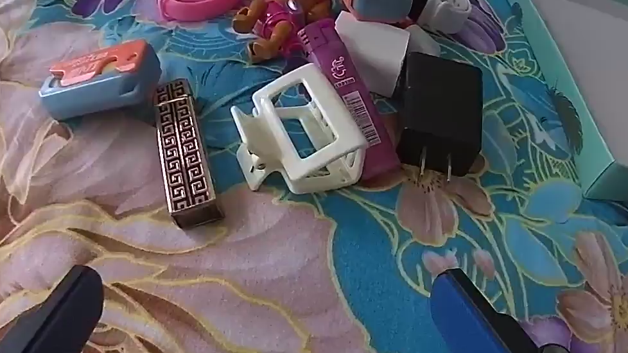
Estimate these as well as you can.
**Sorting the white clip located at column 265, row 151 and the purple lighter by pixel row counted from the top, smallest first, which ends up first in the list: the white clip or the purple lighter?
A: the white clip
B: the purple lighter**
B

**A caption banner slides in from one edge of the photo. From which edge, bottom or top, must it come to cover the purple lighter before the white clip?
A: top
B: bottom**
A

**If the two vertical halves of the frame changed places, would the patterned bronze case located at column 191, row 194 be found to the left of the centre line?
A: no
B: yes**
A

